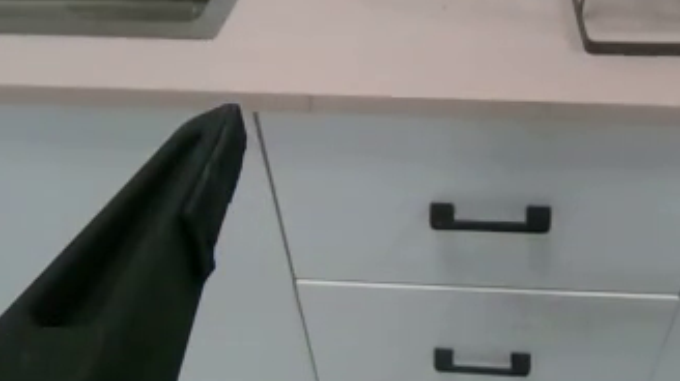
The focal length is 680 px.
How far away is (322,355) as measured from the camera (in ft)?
2.43

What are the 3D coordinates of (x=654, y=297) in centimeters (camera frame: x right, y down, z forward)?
(29.6, 10.2, 60.5)

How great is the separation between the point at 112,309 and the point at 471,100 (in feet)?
1.32

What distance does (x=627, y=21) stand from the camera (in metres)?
0.51

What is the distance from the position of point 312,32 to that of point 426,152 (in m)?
0.13

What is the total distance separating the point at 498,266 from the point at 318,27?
0.855 feet

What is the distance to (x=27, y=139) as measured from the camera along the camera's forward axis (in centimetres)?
57.4

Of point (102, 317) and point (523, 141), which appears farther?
point (523, 141)

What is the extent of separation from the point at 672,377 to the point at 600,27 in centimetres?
41.6

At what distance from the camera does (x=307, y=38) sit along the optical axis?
0.54m

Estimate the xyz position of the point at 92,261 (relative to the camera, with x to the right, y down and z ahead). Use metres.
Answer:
(-0.032, 0.009, 0.095)

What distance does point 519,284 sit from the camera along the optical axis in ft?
2.03

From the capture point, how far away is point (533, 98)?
45.8 cm

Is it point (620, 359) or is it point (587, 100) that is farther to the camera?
point (620, 359)

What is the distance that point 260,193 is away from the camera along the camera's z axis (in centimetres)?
57.9

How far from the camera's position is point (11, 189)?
2.039ft

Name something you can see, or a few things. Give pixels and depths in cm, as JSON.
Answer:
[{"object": "drawer fronts", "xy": [490, 324], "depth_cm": 66.5}]

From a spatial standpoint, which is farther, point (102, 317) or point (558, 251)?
point (558, 251)
